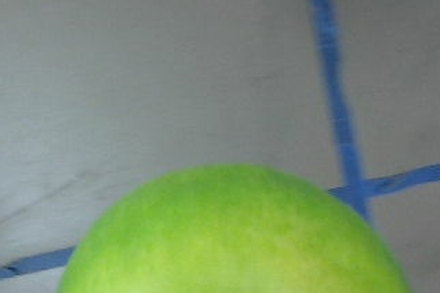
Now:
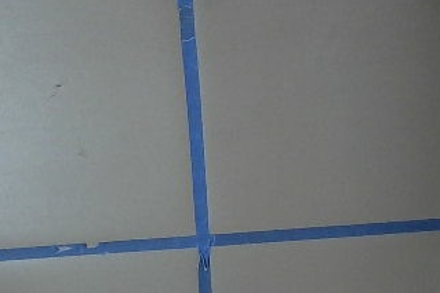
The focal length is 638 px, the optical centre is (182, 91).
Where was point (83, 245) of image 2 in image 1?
out of view
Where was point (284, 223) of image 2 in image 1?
out of view
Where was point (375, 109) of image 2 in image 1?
out of view
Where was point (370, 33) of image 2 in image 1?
out of view
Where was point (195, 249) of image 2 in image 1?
out of view
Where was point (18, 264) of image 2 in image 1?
out of view
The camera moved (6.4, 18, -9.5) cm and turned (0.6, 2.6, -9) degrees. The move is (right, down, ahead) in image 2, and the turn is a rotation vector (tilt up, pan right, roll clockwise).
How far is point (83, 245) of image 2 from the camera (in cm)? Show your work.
Match in image 1: out of view, so can't triangulate
Depth by eye ~ 48.0 cm
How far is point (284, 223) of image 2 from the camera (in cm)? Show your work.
Match in image 1: out of view, so can't triangulate
Depth by eye ~ 47.4 cm
